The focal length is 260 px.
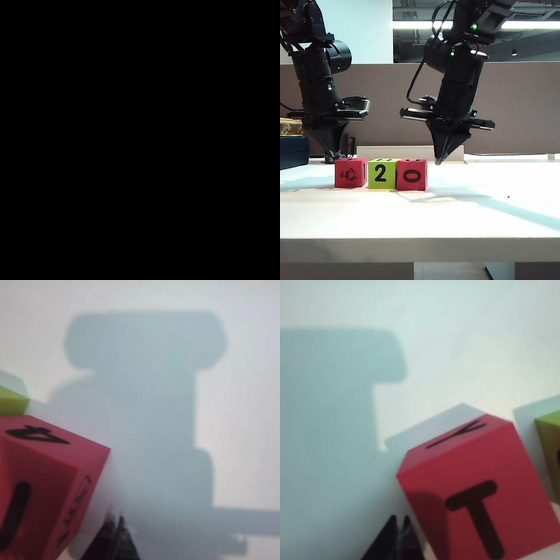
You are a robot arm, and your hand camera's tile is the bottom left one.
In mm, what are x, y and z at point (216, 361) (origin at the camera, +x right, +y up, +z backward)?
(38, 30, -134)

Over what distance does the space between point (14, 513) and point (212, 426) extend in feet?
0.313

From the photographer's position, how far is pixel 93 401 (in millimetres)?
142

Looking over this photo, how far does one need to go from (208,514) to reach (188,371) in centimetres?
7.4

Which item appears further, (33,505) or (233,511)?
(233,511)

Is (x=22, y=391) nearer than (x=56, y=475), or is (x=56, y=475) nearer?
(x=56, y=475)

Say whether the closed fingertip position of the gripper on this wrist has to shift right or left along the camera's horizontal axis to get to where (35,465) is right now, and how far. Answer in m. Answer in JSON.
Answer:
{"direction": "left", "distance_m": 0.028}

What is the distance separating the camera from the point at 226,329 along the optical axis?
0.133 metres

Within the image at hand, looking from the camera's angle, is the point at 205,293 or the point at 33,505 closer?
the point at 33,505

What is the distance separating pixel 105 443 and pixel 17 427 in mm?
45

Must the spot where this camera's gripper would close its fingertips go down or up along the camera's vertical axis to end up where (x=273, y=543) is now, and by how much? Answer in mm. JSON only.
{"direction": "down", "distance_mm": 24}

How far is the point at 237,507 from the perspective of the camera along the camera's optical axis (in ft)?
0.441

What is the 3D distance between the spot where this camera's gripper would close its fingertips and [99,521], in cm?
5.2

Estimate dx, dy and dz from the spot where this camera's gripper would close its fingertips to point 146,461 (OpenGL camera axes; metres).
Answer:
(0.012, 0.015, -0.044)

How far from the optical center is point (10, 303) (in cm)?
14.7

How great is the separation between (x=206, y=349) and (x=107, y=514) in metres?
0.101

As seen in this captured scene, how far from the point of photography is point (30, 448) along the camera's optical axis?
0.094 m

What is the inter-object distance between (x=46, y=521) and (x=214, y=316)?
11.9cm

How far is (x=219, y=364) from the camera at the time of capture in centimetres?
13.4

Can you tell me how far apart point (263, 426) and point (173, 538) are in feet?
0.241

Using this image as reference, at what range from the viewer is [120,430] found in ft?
0.462

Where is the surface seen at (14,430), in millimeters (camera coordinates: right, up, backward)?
(-51, -4, -107)

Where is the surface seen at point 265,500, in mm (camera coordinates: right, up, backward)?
(62, -40, -133)

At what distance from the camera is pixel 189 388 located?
13.6cm

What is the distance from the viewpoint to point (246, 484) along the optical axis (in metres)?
0.134
